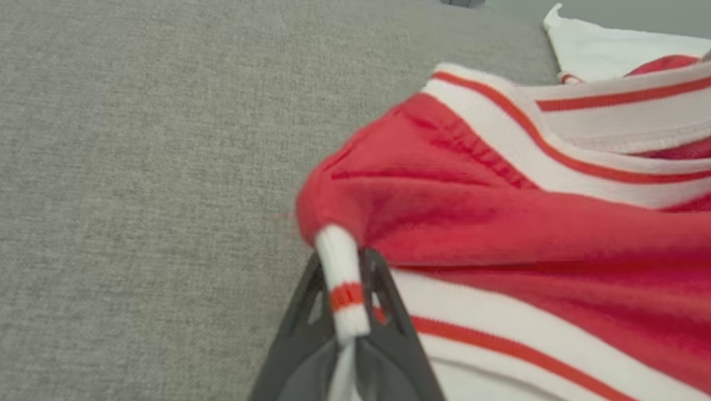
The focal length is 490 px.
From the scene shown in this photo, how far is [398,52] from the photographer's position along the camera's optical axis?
8.76 inches

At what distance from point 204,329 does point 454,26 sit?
206 mm

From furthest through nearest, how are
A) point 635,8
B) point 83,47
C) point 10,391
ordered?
point 635,8
point 83,47
point 10,391

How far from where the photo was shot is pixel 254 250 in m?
0.13

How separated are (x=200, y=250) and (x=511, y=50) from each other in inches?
7.50

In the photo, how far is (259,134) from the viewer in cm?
16.4

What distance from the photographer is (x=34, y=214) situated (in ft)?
0.41

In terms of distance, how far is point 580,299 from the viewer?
0.418 feet

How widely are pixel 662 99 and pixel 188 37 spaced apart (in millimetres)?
172

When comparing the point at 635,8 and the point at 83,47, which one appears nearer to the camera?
the point at 83,47

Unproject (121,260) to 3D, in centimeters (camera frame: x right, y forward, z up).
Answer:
(-6.2, 12.2, -1.6)

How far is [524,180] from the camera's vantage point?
144mm

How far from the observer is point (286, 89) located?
7.24 inches

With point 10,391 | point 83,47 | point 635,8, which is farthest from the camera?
point 635,8

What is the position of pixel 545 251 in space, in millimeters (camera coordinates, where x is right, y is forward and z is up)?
(50, 127, -13)

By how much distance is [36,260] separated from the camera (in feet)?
0.39

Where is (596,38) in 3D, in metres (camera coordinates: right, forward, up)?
(0.134, 0.277, 0.090)

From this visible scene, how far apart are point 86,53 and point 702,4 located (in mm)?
690

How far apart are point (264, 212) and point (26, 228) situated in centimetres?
6.4

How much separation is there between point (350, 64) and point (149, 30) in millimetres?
83

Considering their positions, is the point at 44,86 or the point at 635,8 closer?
the point at 44,86

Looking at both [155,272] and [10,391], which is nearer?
[10,391]

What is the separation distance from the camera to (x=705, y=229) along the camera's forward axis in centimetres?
13.9
